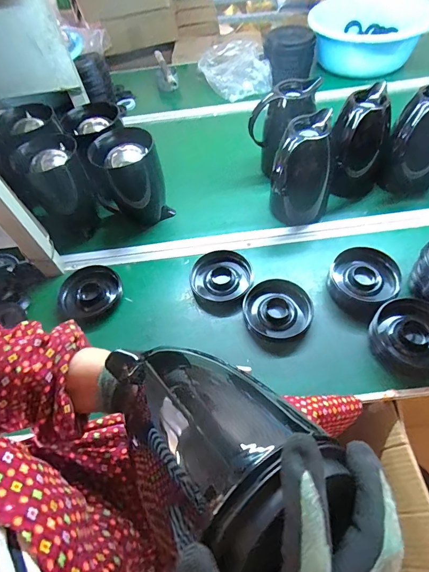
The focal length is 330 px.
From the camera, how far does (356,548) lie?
174 mm

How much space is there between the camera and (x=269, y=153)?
787 mm

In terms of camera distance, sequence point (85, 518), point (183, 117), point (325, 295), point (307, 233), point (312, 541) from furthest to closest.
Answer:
point (183, 117) → point (307, 233) → point (325, 295) → point (85, 518) → point (312, 541)

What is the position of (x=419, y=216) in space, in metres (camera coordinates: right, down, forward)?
(0.441, -0.150, 0.696)

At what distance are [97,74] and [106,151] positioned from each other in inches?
17.27

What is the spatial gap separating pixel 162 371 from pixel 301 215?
0.538m

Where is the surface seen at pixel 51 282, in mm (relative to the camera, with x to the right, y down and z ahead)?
(-340, -7, 694)

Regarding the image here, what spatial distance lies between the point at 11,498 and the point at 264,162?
782 mm

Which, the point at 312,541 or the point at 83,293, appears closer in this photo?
the point at 312,541

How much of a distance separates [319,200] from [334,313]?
0.834 ft

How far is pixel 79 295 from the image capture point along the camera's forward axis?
0.654m

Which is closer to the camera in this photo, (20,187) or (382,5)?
(20,187)

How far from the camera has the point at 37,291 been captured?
681 mm

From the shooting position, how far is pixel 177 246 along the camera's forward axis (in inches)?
28.67

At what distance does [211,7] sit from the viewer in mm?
1660

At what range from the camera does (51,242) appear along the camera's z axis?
67.7 cm

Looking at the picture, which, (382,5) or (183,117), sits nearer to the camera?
(183,117)

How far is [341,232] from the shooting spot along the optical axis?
0.703 m

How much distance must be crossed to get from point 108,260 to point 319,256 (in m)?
0.451

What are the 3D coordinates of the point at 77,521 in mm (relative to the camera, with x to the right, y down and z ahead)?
(-109, 187, 268)

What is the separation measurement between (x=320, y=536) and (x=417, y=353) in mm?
477

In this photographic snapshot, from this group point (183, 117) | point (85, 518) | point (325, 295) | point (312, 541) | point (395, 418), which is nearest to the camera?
point (312, 541)

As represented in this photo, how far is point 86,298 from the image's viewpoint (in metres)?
0.657
